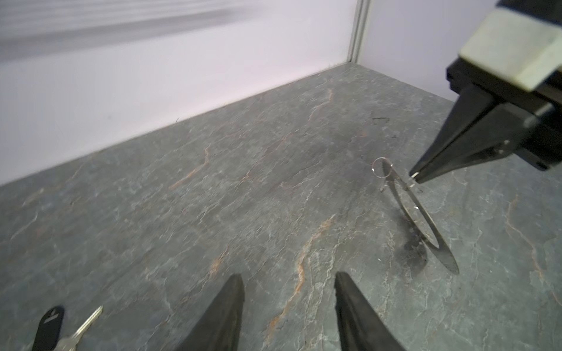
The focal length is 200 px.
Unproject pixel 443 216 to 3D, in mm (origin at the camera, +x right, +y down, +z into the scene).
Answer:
(253, 60, 303)

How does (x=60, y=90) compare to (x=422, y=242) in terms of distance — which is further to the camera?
(x=60, y=90)

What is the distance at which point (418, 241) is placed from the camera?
0.28m

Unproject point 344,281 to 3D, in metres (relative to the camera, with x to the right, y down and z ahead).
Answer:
(0.027, 0.042, 0.085)

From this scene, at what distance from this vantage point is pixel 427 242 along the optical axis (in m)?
0.27

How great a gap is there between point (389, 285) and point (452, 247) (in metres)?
0.11

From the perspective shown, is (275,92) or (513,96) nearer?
(513,96)

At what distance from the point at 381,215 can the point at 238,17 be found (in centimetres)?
52.1

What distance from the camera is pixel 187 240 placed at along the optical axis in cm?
29.2

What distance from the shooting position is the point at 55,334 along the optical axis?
0.23 metres

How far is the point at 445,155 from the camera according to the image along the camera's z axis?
0.529ft

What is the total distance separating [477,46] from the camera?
97mm

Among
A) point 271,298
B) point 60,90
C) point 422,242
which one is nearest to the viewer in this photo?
point 271,298

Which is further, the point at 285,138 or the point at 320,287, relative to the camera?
the point at 285,138

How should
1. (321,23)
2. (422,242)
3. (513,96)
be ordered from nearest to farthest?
(513,96) → (422,242) → (321,23)

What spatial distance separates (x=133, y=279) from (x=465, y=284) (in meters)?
0.42

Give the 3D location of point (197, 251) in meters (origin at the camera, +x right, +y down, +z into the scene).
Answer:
(-0.117, 0.099, 0.281)

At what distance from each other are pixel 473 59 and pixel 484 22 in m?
0.01

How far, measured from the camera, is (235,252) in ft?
0.91

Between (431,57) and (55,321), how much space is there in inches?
35.94

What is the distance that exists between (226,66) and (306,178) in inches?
14.59

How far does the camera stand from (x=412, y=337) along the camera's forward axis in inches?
8.34

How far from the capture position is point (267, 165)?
387 mm
